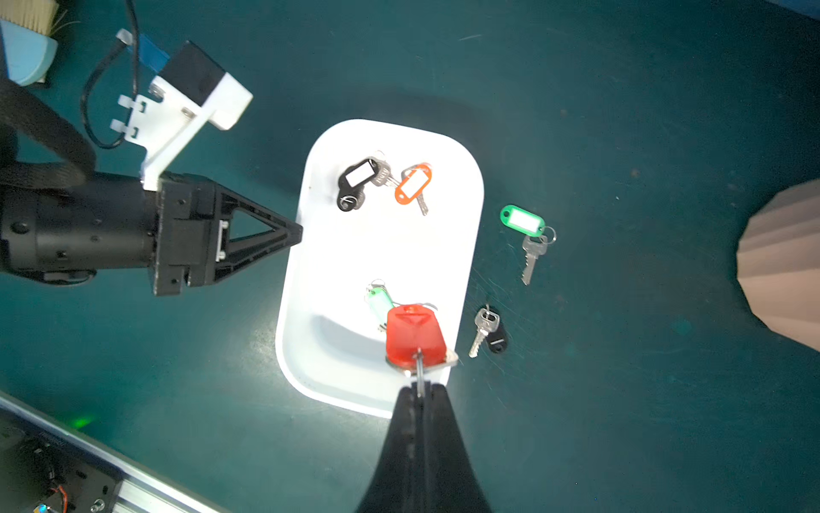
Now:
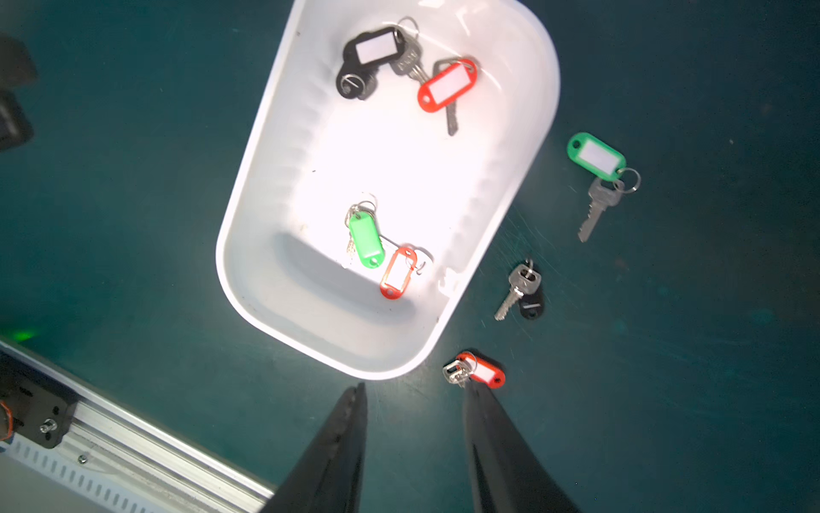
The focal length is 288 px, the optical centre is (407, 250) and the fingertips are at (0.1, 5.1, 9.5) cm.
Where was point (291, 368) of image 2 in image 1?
[306, 423]
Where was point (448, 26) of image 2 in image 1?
[403, 149]
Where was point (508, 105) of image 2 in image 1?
[456, 188]
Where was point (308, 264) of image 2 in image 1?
[334, 337]
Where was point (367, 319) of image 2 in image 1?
[385, 372]
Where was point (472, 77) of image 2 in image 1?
[429, 174]
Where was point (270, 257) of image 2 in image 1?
[311, 338]
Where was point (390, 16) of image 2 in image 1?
[365, 153]
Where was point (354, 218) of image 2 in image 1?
[371, 294]
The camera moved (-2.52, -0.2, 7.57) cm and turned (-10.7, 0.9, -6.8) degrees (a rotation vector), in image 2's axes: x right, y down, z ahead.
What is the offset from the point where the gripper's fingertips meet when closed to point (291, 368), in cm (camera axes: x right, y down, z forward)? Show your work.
In image 1: (306, 423)
Lens distortion: small, but non-square pixels can throw off triangulation
Estimated depth ≈ 28.6 cm
Right of the camera ≈ -11.6 cm
Down from the camera ≈ 11.0 cm
Offset = (right, down, depth) - fingertips = (-11.6, 11.0, 28.6) - (0.1, 5.1, 9.5) = (-11.7, 5.9, 19.1) cm
If I closed now, would that point be between the fingertips? no
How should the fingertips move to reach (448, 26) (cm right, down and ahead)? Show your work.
In image 1: (403, 149)
Lens distortion: small
Corrected for the turn = (403, 149) rotated by (10.7, -0.9, 6.8) degrees = (414, 84)
Shift in y = 84 - 26 = 58 px
Pixels from centre = 84 - 250 = -166 px
Depth = (focal length · move down - pixels from centre · move ahead) / shift = (288 · (-0.2) - (-166) · 7.57) / 58 = (-57.6 - (-1256.62)) / 58 = 1199.02 / 58 = 20.7 cm
Right of the camera ≈ 2.9 cm
Down from the camera ≈ -15.0 cm
Offset = (right, down, depth) - fingertips = (2.9, -15.0, 20.7) - (0.1, 5.1, 9.5) = (2.8, -20.1, 11.2) cm
If I closed now, would that point be between the fingertips? no
